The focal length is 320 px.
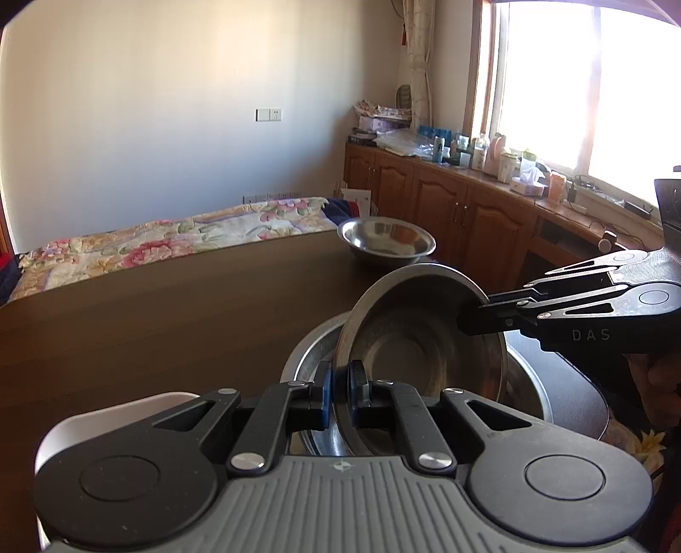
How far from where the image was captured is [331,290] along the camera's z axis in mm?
358

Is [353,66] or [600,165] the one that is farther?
[353,66]

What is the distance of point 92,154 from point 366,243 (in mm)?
1891

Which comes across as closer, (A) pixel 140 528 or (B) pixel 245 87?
(A) pixel 140 528

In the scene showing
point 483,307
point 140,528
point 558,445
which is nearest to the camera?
point 140,528

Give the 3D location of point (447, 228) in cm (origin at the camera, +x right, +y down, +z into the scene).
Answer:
(50.5, -32.5, 146.2)

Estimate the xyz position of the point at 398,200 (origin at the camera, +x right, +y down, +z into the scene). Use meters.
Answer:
(0.317, -0.543, 1.750)

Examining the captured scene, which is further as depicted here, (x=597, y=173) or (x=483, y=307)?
(x=597, y=173)

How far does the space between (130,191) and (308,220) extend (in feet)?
4.076

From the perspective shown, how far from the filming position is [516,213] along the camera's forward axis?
110.5 centimetres

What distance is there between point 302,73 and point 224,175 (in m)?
0.844

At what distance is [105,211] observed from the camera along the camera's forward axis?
150.6 centimetres

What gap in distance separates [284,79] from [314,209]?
108.4cm

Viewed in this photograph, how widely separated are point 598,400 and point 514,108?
1800 mm

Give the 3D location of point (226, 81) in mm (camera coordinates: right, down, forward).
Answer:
(-703, -1281, 1494)

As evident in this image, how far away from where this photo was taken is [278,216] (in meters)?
1.257

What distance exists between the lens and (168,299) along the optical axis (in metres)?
0.314

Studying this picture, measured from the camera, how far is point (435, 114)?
1755mm

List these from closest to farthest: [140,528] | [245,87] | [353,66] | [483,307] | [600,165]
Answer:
[140,528], [483,307], [600,165], [245,87], [353,66]

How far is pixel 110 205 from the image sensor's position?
151.0cm

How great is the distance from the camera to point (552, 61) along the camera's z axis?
1.048 metres

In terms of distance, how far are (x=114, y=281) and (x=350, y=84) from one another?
2.123m

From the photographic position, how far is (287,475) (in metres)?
0.056
